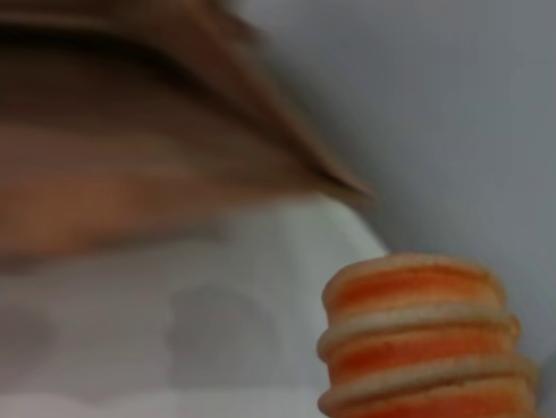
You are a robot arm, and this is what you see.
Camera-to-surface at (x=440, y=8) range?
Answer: Around 342 millimetres.
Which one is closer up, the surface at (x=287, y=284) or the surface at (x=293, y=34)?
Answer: The nearer one is the surface at (x=287, y=284).
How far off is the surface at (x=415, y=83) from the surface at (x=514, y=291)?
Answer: Around 121 millimetres.
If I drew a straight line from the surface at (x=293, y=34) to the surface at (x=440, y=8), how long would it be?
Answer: Around 103 millimetres, point to point.
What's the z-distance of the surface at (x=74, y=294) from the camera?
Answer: Somewhere near 272 millimetres.
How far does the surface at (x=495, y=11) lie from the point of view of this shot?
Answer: Roughly 323 millimetres from the viewpoint.
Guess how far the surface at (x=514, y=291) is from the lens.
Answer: Roughly 351 millimetres.
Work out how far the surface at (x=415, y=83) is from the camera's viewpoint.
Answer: Looks like 365 millimetres.
